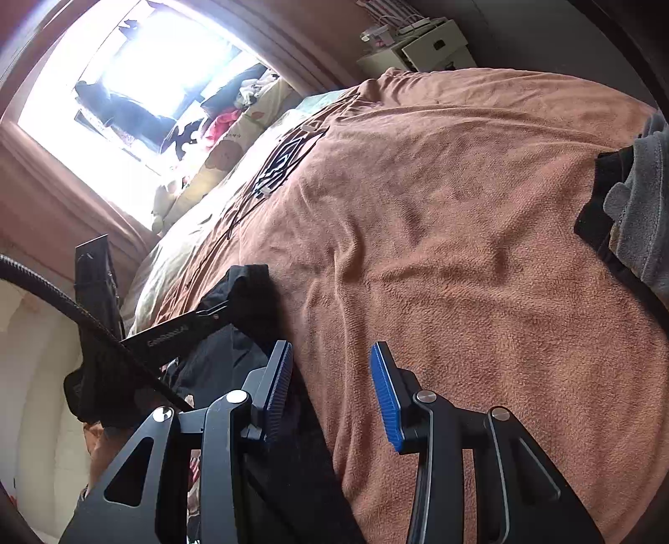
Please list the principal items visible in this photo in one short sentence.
The photo shows a bed with a blanket, a patterned pillow, dark and grey garments, curtains, a window, a small cabinet and a black gripper.
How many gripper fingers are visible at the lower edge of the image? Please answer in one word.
Two
Say the depth of the spot at pixel 159,151. In cm, please. Just the number.
127.3
If I'm looking through this camera, how far away is the blanket located at 460,251? In cm, please. Just the number.
16.9
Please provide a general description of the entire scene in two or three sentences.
The photo shows a bedroom at a tilted angle, with a bed covered by a brownish-pink blanket filling most of the view. Dark and grey garments lie on the bed, while a bright window with curtains and a small cabinet appear in the background. A black gripper extends into the foreground.
